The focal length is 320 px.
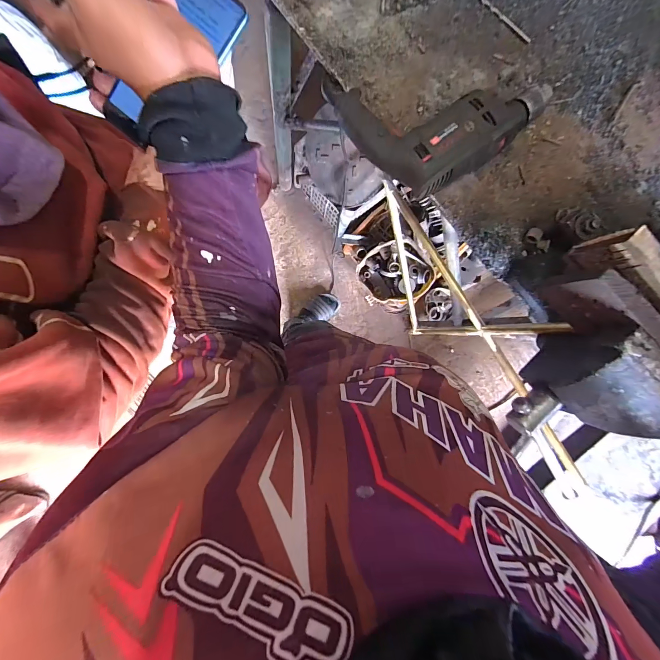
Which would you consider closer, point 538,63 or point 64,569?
point 64,569

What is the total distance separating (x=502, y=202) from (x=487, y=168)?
0.056m

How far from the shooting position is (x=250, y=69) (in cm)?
121.9

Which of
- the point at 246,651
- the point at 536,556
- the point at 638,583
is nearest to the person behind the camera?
the point at 246,651

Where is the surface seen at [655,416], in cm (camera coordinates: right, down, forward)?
(29.6, 7.8, 29.0)

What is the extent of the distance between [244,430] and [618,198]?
0.645m

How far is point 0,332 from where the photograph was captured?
0.638 ft

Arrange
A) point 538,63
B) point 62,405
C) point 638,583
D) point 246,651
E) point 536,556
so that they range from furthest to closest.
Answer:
1. point 538,63
2. point 638,583
3. point 62,405
4. point 536,556
5. point 246,651

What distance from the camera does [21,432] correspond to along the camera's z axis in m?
0.192

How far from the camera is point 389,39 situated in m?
0.459

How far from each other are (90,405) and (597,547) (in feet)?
4.929

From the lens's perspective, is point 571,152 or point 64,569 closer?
point 64,569

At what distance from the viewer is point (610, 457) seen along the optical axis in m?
1.075

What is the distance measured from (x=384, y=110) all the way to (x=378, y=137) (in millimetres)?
88

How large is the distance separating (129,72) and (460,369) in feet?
4.739

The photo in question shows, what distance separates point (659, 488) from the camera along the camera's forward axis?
1102 mm

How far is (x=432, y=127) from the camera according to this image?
405mm

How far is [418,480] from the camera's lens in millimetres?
191

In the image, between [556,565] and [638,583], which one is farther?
[638,583]

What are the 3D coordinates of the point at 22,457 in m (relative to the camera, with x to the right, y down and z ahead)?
(-0.213, 0.088, 0.221)

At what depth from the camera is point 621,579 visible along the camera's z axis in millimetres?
316

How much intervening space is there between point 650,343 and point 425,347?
3.578ft

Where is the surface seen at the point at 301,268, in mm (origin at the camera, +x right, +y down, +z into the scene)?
(-120, -255, 1333)
